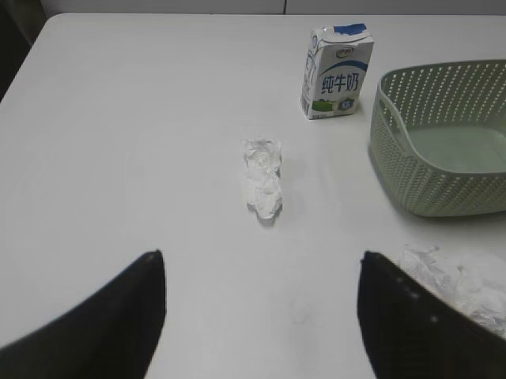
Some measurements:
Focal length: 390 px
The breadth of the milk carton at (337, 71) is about 7.1 cm.
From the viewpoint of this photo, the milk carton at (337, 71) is 44.7 cm away.
